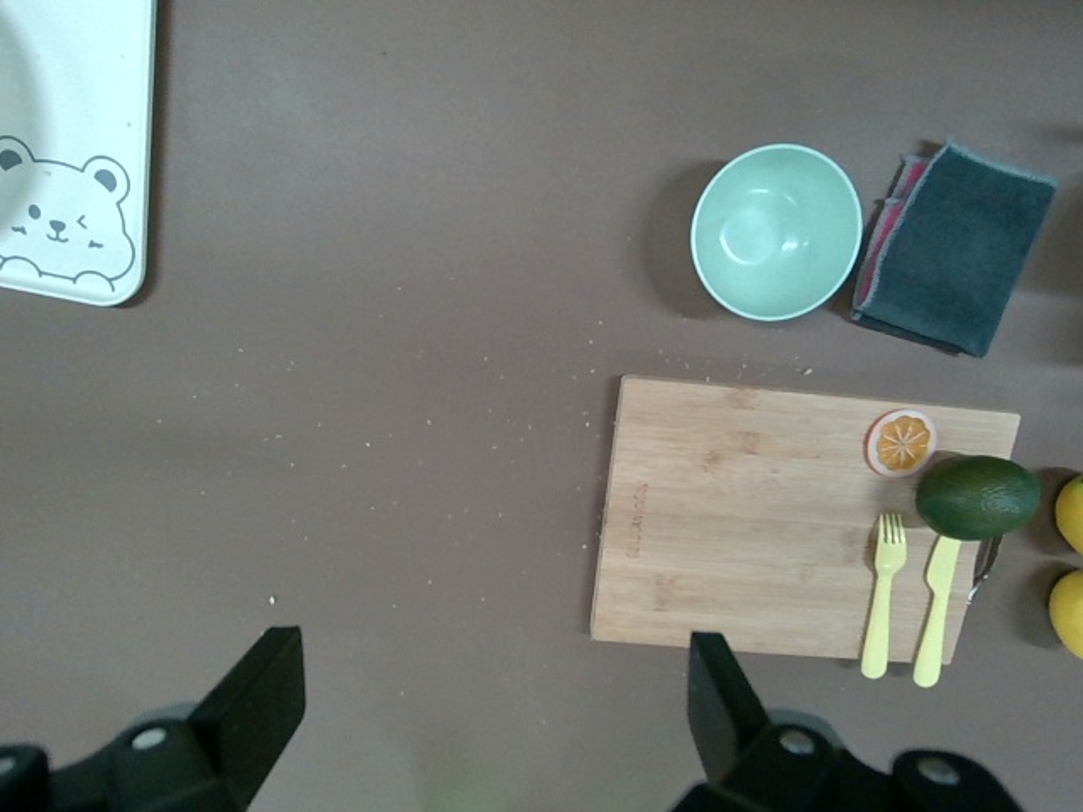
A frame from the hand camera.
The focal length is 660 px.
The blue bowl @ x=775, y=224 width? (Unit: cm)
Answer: 11.9 cm
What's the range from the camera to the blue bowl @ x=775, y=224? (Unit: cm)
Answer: 48.8 cm
